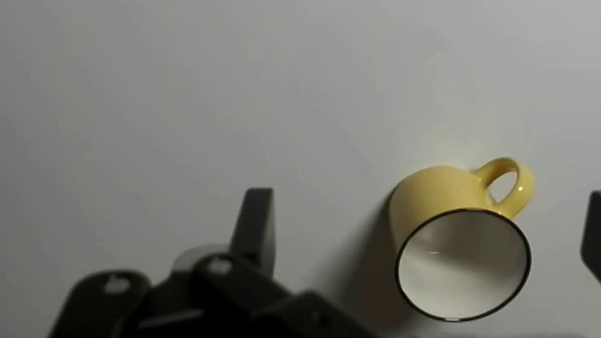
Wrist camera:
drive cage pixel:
Not in this picture
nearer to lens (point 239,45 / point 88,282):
Point 88,282
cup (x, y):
435,196
